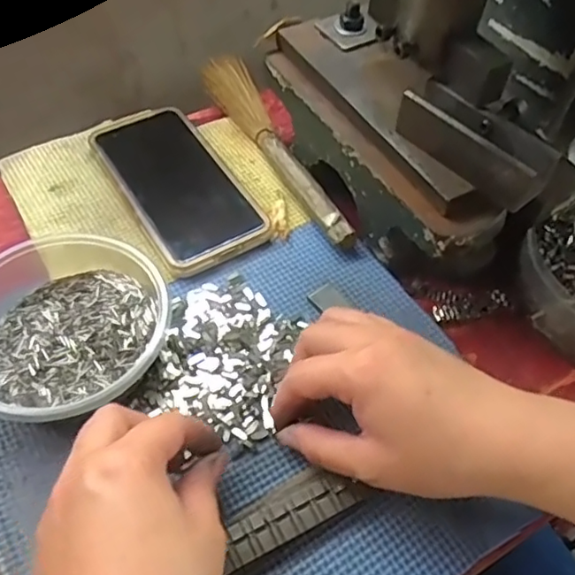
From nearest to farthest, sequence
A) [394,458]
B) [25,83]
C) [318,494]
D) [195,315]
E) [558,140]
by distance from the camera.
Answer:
[394,458], [318,494], [195,315], [558,140], [25,83]

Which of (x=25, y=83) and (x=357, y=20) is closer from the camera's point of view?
(x=357, y=20)

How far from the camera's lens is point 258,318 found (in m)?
0.370

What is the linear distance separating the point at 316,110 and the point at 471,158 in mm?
119

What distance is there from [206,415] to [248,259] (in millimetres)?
118

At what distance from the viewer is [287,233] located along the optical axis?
1.373 feet

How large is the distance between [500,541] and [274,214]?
0.246m

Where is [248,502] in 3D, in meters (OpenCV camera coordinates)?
(-0.020, 0.111, 0.306)

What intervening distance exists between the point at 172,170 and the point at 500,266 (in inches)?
9.39

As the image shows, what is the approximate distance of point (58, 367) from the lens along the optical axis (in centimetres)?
32.1

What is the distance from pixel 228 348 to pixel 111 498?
0.140 metres

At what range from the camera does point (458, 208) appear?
0.341 meters

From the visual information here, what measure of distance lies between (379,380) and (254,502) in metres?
0.100

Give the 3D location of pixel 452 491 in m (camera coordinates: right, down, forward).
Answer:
(0.074, 0.091, 0.266)

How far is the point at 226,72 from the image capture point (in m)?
0.510

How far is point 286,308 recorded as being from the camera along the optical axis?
379 millimetres

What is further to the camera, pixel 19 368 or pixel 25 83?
pixel 25 83

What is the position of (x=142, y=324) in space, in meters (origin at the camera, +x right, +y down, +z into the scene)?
(-0.081, 0.020, 0.331)

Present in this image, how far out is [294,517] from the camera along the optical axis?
0.292 metres

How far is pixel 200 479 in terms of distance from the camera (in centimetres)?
27.2

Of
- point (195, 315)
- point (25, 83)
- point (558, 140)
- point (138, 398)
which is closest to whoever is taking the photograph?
point (138, 398)

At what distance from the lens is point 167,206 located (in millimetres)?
412

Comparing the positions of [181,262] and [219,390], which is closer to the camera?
[219,390]
